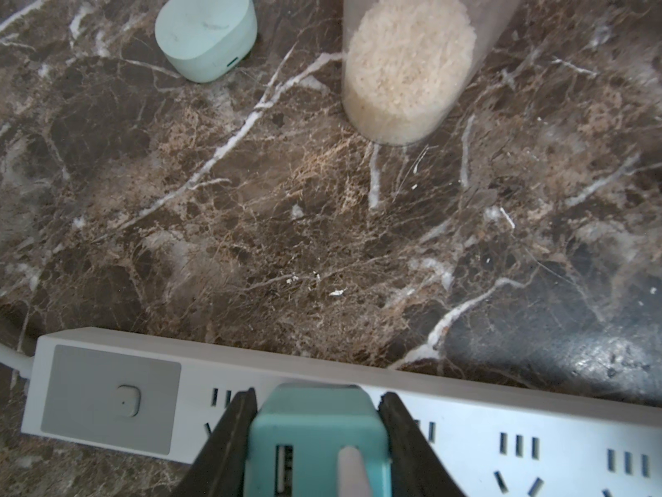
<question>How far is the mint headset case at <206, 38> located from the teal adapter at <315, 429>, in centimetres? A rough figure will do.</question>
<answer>18 centimetres</answer>
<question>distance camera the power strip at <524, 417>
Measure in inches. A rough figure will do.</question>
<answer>5 inches</answer>
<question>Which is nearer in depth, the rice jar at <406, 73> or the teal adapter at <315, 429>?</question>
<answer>the teal adapter</answer>
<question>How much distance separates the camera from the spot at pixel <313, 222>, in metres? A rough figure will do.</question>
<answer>0.16 metres</answer>
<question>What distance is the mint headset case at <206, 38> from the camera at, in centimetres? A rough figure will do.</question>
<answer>15 centimetres</answer>
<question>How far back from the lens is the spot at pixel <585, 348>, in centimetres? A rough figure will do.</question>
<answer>15 centimetres</answer>
